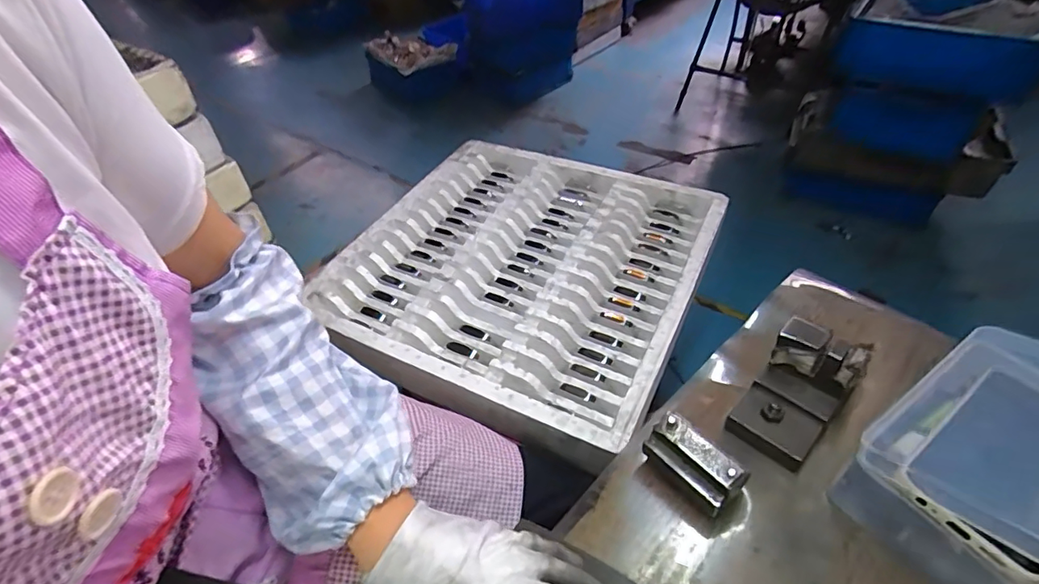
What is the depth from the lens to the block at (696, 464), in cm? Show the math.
Edge pixels: (655, 423), (733, 498)
Physical span across the line of sight ≈ 8.3 cm
Apparent span = sqrt((733 - 655)^2 + (498 - 423)^2) = 108 px
Focal length ≈ 510 px
Depth = focal length * physical span / apparent span = 510 * 8.3 / 108 = 39.2 cm
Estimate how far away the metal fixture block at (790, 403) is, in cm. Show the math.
Edge pixels: (832, 331), (758, 449)
Physical span across the line of sight ≈ 11.3 cm
Apparent span = sqrt((832 - 758)^2 + (449 - 331)^2) = 139 px
Depth = focal length * physical span / apparent span = 510 * 11.3 / 139 = 41.5 cm
